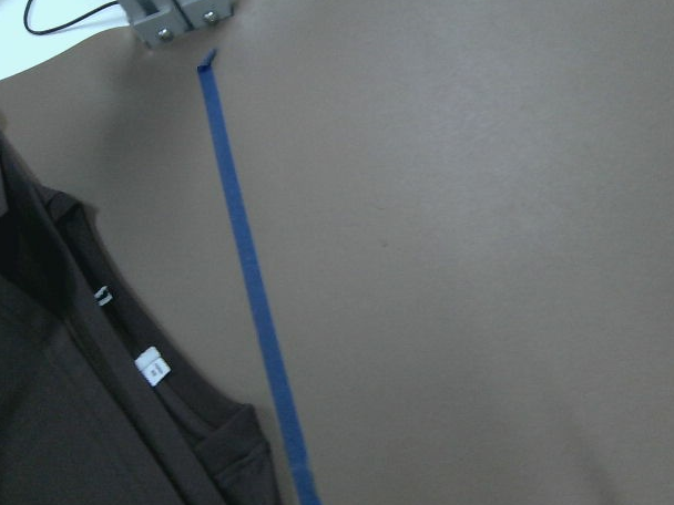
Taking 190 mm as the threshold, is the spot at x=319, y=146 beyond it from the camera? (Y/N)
Y
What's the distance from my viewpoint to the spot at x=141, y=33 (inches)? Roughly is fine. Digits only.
13
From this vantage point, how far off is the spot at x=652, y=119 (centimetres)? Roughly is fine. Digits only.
27
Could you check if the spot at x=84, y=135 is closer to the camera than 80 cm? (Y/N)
Y
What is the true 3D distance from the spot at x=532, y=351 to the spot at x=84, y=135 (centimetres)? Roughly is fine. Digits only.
30
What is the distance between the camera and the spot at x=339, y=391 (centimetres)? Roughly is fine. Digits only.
25
